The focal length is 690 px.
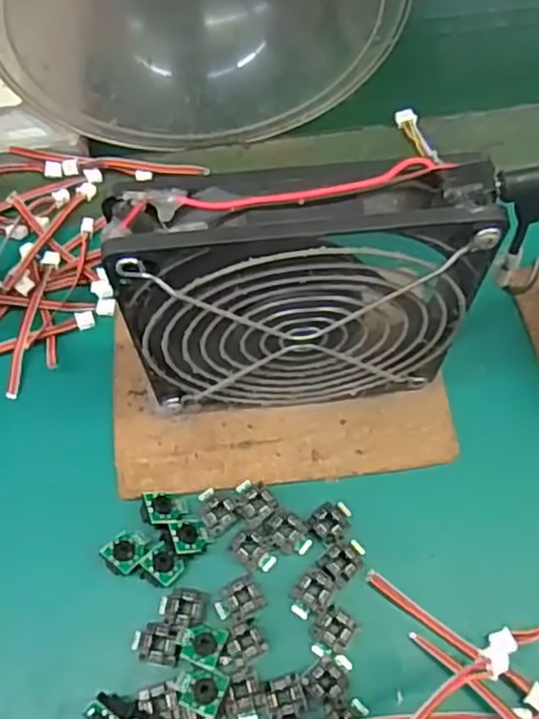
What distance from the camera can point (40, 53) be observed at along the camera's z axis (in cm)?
30.4

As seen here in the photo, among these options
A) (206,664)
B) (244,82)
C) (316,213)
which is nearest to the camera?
(316,213)

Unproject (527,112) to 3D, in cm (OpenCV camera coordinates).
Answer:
(14.0, -13.4, 37.9)

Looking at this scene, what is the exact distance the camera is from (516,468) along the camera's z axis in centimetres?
29.3

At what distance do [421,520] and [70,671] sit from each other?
14.8 cm

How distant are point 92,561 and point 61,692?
0.048m

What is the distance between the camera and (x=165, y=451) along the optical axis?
0.296 meters

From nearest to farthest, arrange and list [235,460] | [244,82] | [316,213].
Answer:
[316,213] < [235,460] < [244,82]

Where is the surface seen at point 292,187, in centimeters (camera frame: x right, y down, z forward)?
(0.7, -5.1, 20.7)

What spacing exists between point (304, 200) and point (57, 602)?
0.182 metres

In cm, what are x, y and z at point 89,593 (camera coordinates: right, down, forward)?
(-7.1, 9.1, 27.0)

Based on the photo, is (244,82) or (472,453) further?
(244,82)

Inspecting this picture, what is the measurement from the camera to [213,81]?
355mm

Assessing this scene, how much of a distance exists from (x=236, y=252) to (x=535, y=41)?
12.36 inches

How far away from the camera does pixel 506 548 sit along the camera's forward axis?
0.279m

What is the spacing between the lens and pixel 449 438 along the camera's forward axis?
299 millimetres

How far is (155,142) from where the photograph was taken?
366 mm

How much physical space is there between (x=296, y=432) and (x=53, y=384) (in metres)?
0.111

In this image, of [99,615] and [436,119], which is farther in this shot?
[436,119]

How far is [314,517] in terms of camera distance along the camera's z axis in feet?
0.915

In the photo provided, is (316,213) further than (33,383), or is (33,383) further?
(33,383)

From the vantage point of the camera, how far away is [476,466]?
294 millimetres

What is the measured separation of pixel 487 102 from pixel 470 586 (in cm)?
26.6
